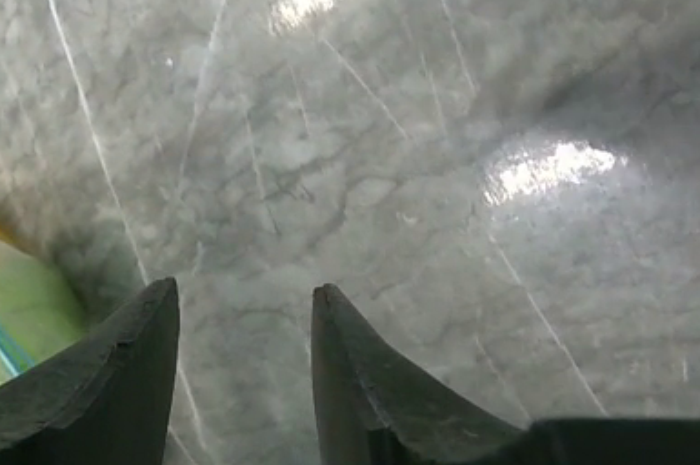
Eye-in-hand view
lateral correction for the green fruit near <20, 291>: left
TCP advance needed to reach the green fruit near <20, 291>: 8 cm
